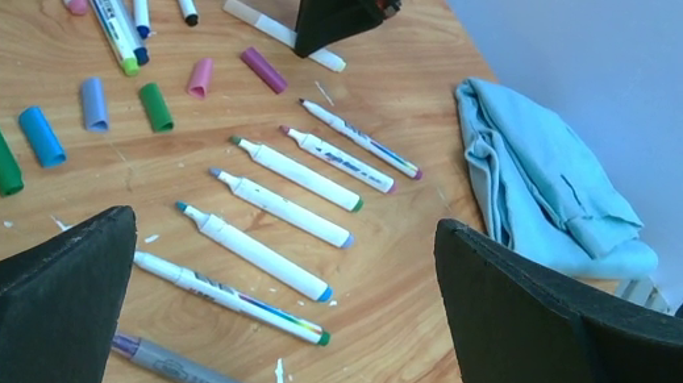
### For the next grasp on the grey marker at (x=192, y=373), shift left or shift right?
left

